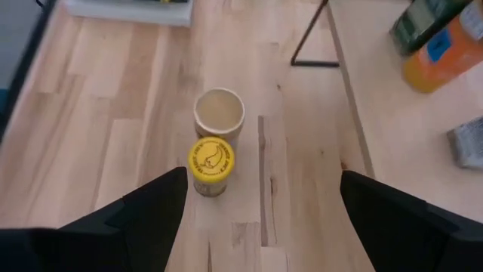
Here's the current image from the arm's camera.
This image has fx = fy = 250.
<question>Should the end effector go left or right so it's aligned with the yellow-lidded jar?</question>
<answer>left</answer>
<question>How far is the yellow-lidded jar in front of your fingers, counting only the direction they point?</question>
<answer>14 centimeters</answer>
